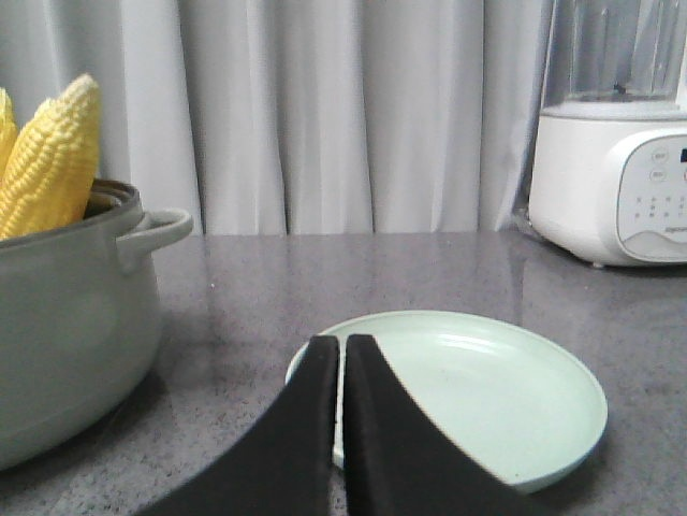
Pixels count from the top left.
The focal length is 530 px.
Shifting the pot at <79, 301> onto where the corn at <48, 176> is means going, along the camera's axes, 1.1 centimetres left, 6.8 centimetres up and 1.1 centimetres back.
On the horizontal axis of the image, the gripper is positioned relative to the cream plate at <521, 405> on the left.
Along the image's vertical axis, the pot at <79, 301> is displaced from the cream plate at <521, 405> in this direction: up.
